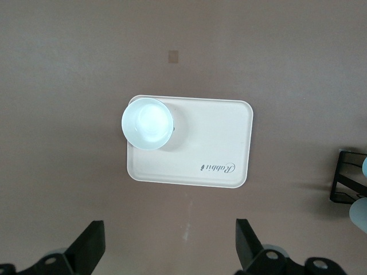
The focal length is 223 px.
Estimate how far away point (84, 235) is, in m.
0.13
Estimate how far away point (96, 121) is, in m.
0.57
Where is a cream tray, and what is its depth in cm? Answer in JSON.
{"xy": [229, 143], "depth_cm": 55.5}
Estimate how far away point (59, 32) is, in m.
0.55
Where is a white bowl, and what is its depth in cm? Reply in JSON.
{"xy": [146, 123], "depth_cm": 54.3}
